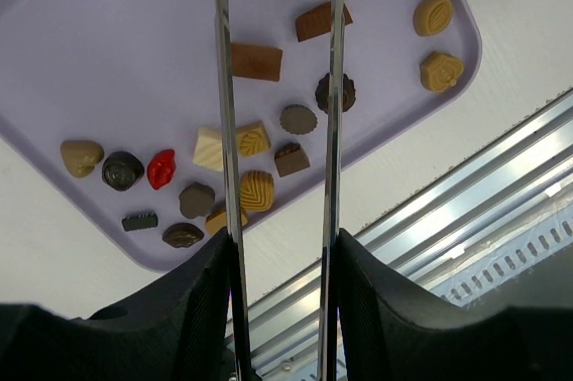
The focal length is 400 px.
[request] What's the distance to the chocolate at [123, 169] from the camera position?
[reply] Maybe 284 millimetres.
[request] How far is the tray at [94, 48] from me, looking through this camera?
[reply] The camera is 262 millimetres from the tray at [94, 48].
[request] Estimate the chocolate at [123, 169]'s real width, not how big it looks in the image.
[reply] Just about 26 millimetres.
